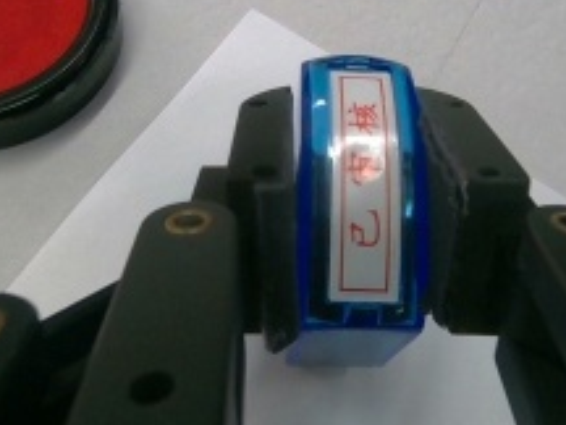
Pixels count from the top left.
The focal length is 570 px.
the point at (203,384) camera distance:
0.055 metres
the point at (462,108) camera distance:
0.106 metres
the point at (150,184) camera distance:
0.138 metres
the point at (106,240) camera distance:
0.133 metres
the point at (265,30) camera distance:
0.158 metres
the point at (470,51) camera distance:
0.165 metres
